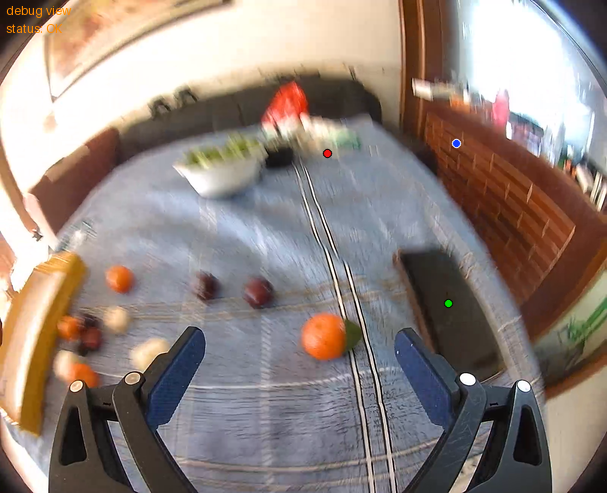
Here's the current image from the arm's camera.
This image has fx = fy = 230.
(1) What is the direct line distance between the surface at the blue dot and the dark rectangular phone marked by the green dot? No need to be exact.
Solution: 971 mm
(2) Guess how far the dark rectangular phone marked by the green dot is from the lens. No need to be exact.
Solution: 184 mm
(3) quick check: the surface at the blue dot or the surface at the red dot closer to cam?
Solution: The surface at the red dot
